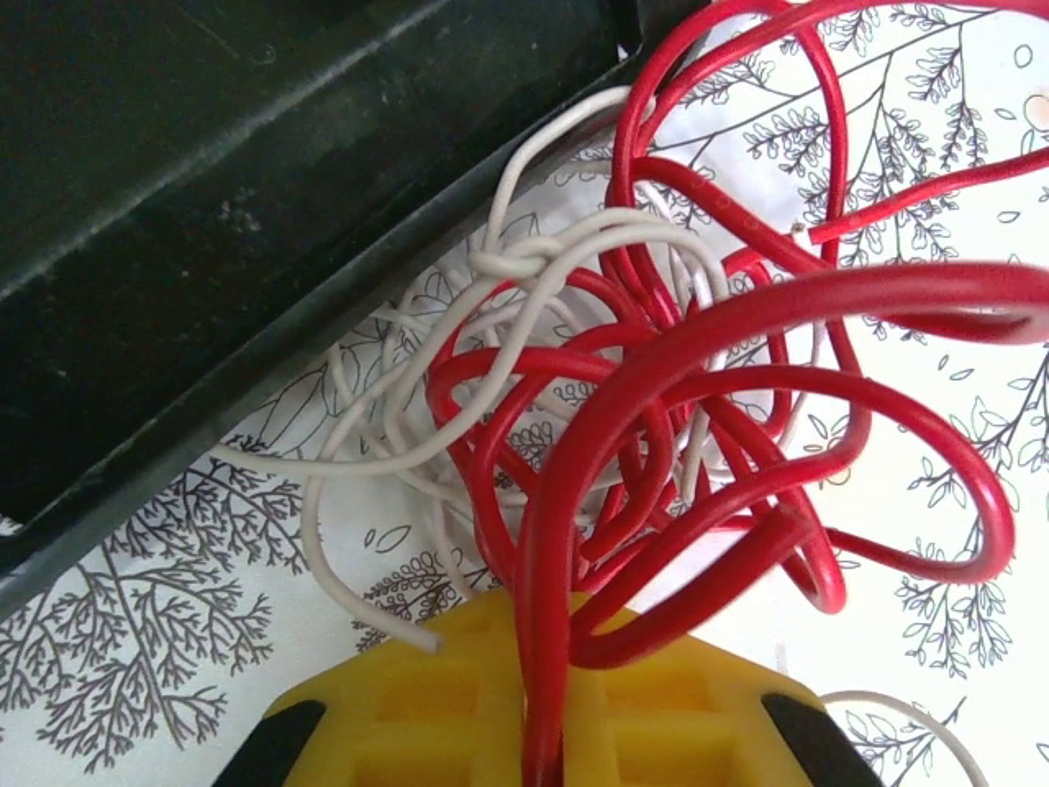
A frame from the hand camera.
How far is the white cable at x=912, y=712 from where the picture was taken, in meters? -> Roughly 0.109 m.
